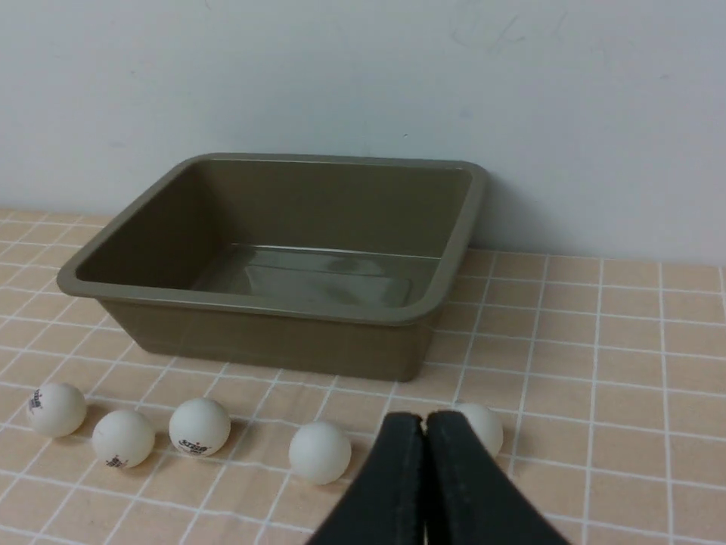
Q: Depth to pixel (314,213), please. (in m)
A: About 0.68 meters.
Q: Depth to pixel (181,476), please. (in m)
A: About 0.48 meters.
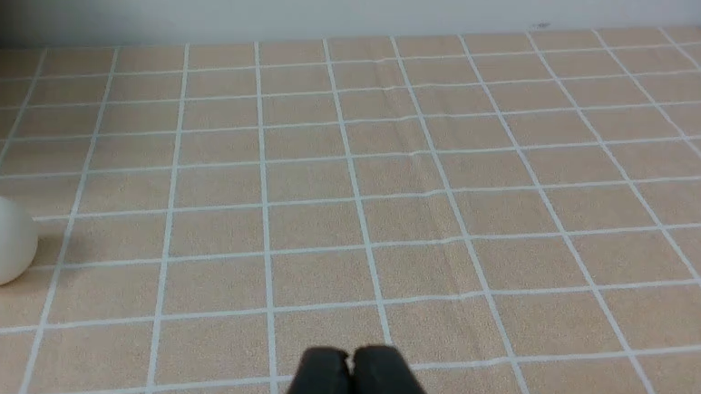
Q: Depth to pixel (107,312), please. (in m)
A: About 0.35 meters.
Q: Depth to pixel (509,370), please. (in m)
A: About 0.33 meters.
